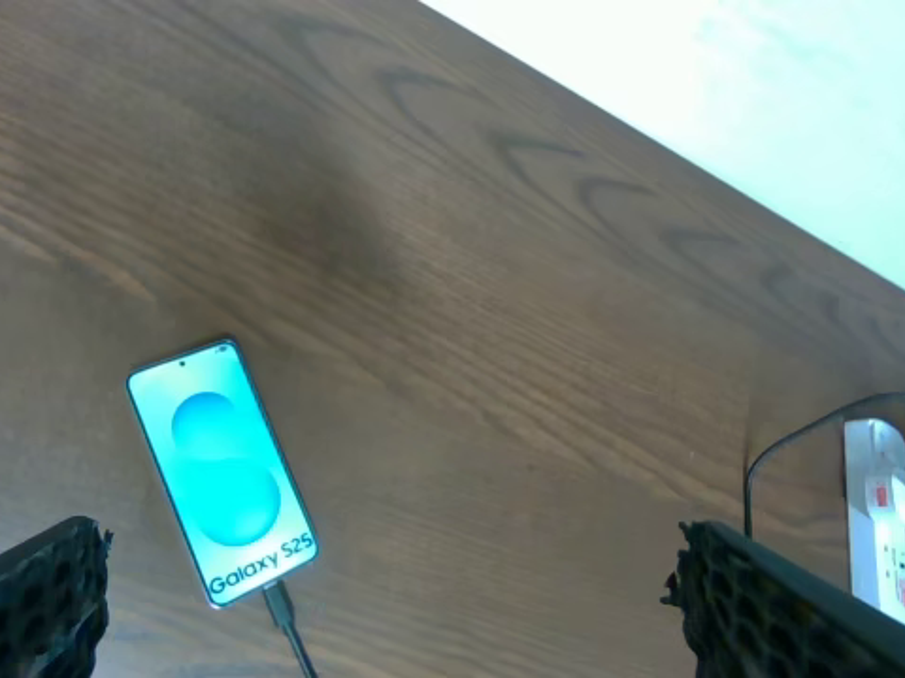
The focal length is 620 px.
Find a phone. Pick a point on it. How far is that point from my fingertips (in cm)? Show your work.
Where the fingertips would meet: at (385, 556), depth ≈ 9.5 cm
Phone: at (208, 432), depth ≈ 36.5 cm
Forward = object depth - fingertip depth = 36.5 - 9.5 = 27.0 cm
Right of the fingertips ≈ -10.8 cm
Down from the fingertips ≈ 2.1 cm
Distance = √(forward² + right² + down²) = √(27.0² + (-10.8)² + 2.1²) = 29.2 cm
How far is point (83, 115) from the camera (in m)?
0.395
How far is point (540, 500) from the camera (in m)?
0.454
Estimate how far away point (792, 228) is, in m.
0.680
